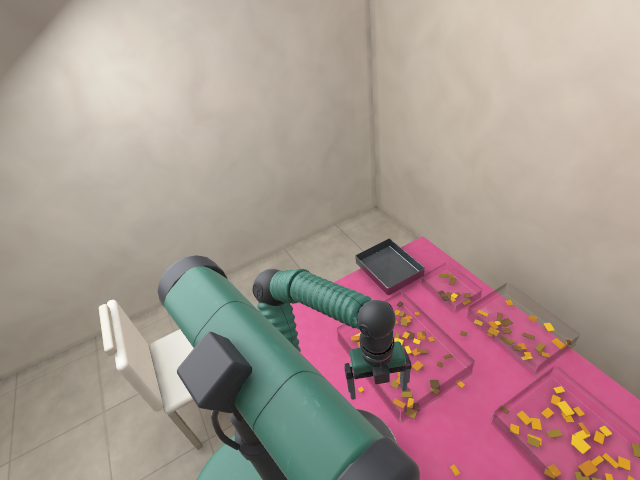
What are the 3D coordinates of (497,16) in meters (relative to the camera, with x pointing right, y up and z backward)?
(0.873, 1.100, -1.864)

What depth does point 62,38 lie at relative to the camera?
6.314 ft

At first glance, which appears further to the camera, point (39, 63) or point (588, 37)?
point (39, 63)

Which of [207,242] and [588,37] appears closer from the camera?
[588,37]

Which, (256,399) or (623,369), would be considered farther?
(623,369)

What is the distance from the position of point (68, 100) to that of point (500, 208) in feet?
8.464

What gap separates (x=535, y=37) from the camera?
174.7 cm

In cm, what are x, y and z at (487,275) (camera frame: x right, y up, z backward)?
(120.8, -25.6, -273.1)

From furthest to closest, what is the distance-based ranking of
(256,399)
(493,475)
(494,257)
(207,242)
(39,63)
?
(207,242), (494,257), (39,63), (493,475), (256,399)

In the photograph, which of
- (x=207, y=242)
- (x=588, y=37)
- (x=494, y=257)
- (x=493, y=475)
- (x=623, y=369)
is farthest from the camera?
(x=207, y=242)

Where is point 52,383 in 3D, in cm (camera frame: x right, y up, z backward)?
(-188.5, -101.1, -267.0)

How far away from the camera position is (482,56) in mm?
2029

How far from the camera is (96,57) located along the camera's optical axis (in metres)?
2.034

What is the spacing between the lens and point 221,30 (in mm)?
2263

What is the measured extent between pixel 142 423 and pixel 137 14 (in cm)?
238.0

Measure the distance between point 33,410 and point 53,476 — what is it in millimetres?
551

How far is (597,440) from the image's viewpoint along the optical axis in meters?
1.314

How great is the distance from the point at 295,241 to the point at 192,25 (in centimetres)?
186.7

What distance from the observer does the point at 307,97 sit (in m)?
2.772

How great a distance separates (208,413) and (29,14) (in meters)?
2.338

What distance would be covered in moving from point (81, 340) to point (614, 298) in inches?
137.90

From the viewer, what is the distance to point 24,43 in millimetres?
1864

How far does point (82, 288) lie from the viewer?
268.5 centimetres
